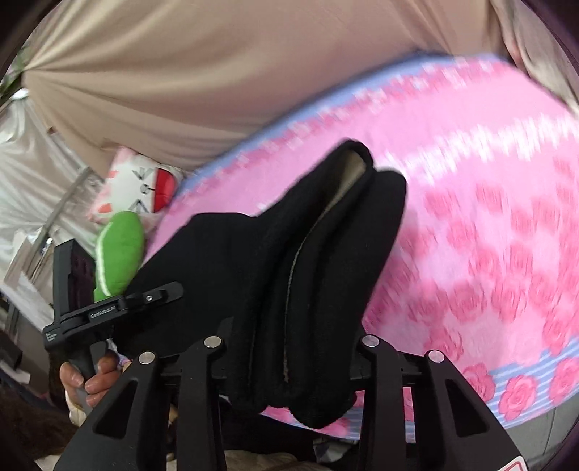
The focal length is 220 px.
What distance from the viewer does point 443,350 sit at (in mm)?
123

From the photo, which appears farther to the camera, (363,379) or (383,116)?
(383,116)

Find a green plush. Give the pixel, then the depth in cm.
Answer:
(119, 250), 57.6 cm

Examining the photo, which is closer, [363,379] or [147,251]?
[363,379]

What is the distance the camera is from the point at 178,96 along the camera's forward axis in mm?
438

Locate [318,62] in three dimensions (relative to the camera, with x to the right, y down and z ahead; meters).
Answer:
(0.061, -0.408, 0.385)

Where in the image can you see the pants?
(326,272)

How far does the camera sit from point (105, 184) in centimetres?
68.6

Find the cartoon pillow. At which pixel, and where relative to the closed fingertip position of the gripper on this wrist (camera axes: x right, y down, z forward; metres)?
[141,185], offset (-0.593, -0.265, 0.593)

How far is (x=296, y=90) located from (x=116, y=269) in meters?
0.746

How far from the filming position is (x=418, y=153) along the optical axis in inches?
9.48

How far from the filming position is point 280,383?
0.067 meters

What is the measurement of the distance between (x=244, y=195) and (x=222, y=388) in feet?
1.328

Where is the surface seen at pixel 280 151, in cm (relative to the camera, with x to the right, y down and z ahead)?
(-2.3, -19.9, 46.3)

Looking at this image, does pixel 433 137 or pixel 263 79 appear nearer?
pixel 433 137

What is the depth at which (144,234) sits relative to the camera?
695 millimetres

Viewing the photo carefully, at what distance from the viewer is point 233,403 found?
6.2 centimetres

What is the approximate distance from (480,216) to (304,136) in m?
0.388

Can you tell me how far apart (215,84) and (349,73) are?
0.328 metres

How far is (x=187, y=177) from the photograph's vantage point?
80.9 centimetres
